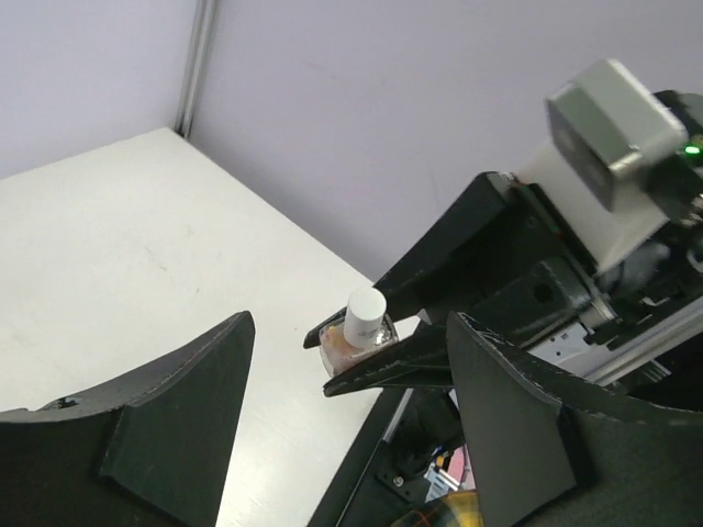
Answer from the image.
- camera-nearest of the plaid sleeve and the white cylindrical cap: the white cylindrical cap
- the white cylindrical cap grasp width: 1.6 centimeters
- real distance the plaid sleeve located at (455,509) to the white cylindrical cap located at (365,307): 51.7 centimeters
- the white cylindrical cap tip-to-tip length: 2.9 centimeters
